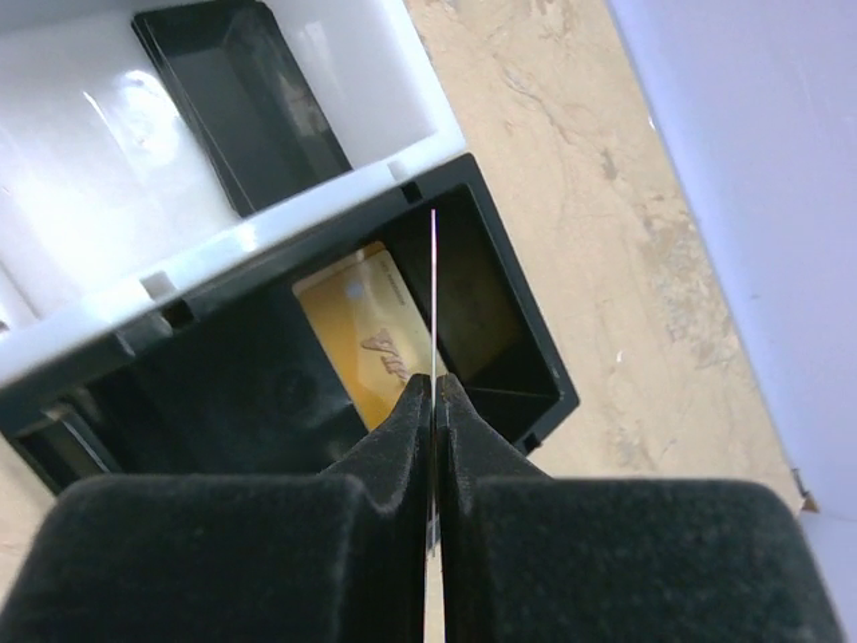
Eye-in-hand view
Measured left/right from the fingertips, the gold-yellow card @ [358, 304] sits 38 millimeters left.
